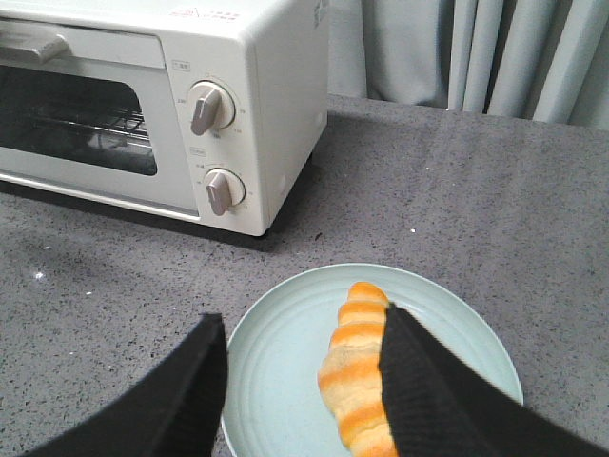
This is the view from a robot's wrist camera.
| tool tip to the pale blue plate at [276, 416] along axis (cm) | 14.8 |
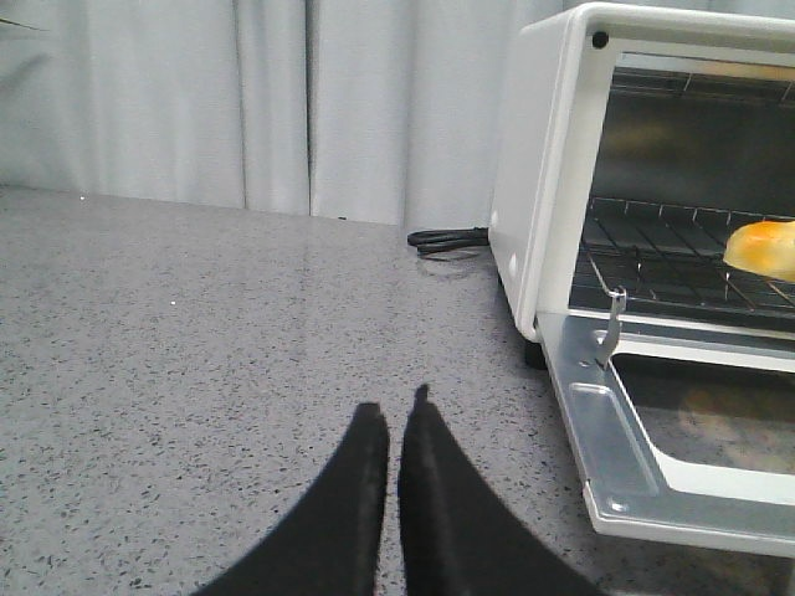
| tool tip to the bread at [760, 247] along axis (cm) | 20.3 |
